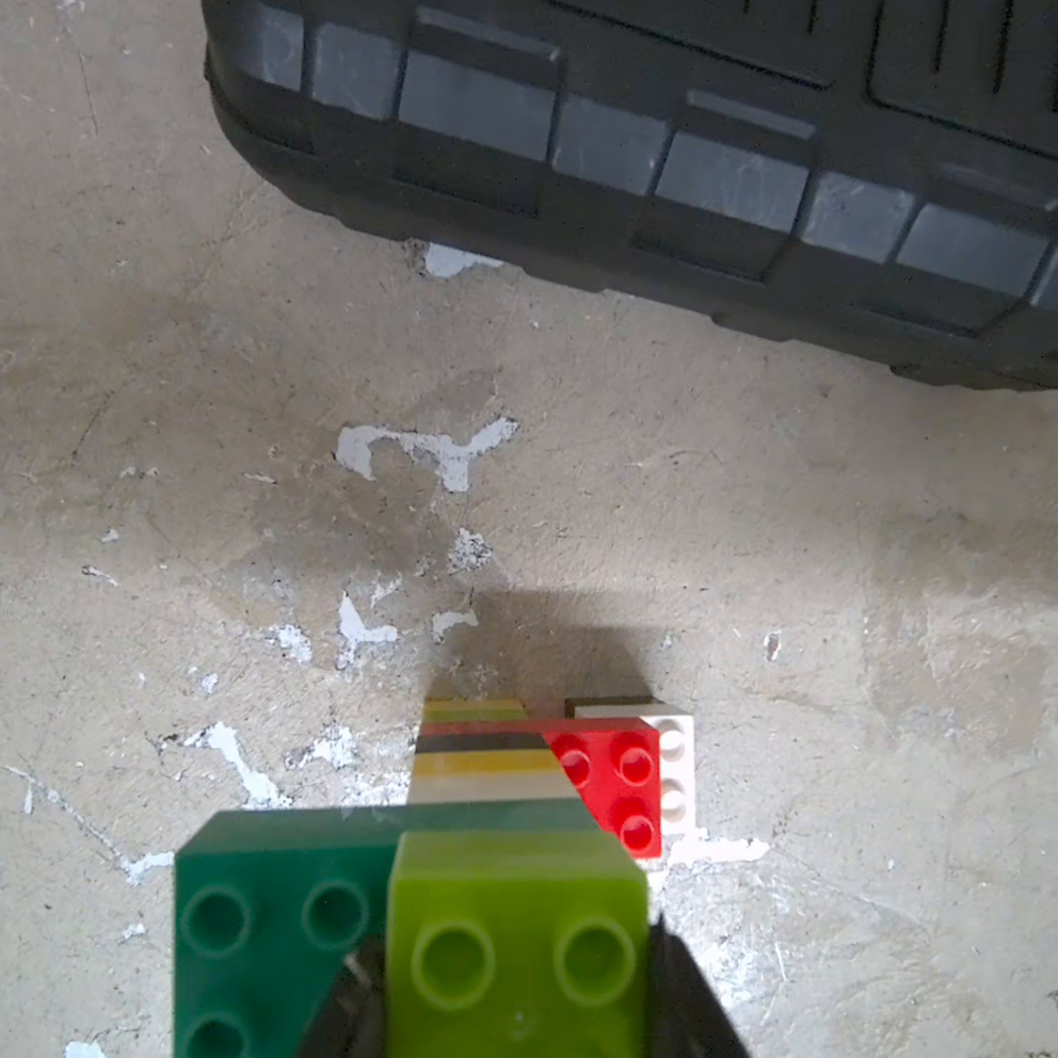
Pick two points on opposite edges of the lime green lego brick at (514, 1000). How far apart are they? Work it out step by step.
Real span ≈ 2.9 cm
Edge pixels: (388, 997), (644, 1004)
Span in pixels = √((644 - 388)² + (1004 - 997)²) = 256 px
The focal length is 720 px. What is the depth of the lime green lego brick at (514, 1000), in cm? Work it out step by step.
Depth = focal length · real span / span in pixels = 720 · 2.9 / 256 = 8.2 cm
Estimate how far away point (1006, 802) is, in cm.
26.2
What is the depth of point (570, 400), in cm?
24.8
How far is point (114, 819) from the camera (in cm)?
22.8
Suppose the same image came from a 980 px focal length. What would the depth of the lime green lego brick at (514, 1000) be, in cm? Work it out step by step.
Depth = focal length · real span / span in pixels = 980 · 2.9 / 256 = 11.1 cm
